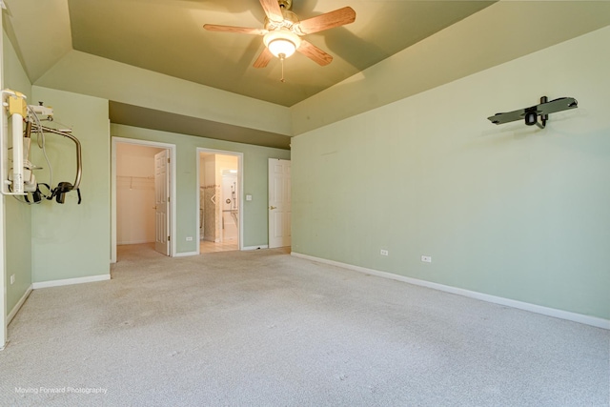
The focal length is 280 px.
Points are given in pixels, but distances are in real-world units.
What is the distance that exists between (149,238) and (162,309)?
6.08m

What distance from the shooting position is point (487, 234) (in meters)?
3.07

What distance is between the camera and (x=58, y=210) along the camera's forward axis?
3.62 meters

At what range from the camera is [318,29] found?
2.51 metres

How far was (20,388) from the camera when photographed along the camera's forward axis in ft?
5.16

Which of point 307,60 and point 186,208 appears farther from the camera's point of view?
point 186,208

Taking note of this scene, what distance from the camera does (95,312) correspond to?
2.71 meters

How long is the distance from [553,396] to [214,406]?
5.91 ft

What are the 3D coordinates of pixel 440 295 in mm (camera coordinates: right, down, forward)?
(1588, 1070, 3273)

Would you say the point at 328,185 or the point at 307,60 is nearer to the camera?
the point at 307,60

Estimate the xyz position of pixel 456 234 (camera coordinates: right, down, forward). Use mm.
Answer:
(1795, 362, 3328)

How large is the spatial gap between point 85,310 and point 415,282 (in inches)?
148

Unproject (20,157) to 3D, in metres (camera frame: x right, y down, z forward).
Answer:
(-2.16, -0.35, 2.13)

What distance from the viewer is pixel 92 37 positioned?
3.28m

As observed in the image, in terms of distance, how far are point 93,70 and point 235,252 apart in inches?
158

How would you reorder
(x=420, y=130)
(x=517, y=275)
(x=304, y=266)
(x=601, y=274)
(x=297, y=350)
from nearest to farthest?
(x=297, y=350) < (x=601, y=274) < (x=517, y=275) < (x=420, y=130) < (x=304, y=266)

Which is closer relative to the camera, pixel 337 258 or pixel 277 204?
pixel 337 258

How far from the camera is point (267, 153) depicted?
273 inches

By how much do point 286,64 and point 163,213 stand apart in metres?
4.05

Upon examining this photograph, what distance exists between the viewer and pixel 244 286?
3.60m

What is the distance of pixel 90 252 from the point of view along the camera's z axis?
3807mm

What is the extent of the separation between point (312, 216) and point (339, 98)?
2.18 meters

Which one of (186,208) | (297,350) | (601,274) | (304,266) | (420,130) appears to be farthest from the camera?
(186,208)
